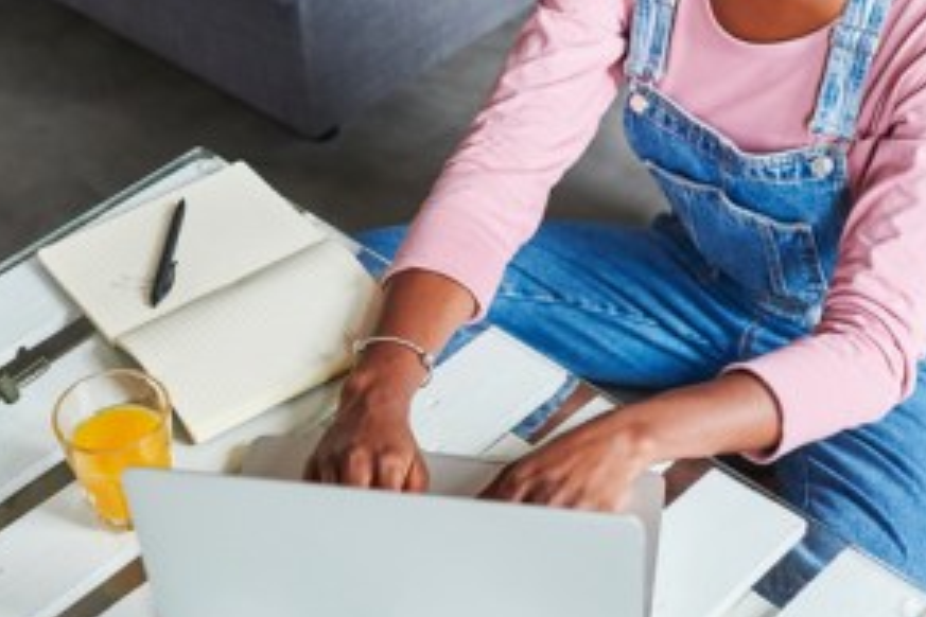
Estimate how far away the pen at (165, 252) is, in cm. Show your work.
Edge pixels: (184, 196), (156, 307)
Actual size parallel to the image plane: about 9.0 cm
Apparent size = sqrt((184 - 156)^2 + (307 - 196)^2) = 114 px
Focal length: about 1700 px
Depth = focal length * actual size / apparent size = 1700 * 9.0 / 114 = 134.2 cm
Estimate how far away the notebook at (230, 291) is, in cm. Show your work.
Edge pixels: (118, 348), (341, 234)
Actual size parallel to the image plane: about 19.4 cm
Apparent size = sqrt((341 - 118)^2 + (348 - 234)^2) = 250 px
Depth = focal length * actual size / apparent size = 1700 * 19.4 / 250 = 131.9 cm
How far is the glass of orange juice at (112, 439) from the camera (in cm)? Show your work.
Edge pixels: (114, 367), (114, 529)
Actual size parallel to the image plane: about 11.2 cm
Apparent size = 529 - 367 = 162 px
Depth = focal length * actual size / apparent size = 1700 * 11.2 / 162 = 117.5 cm
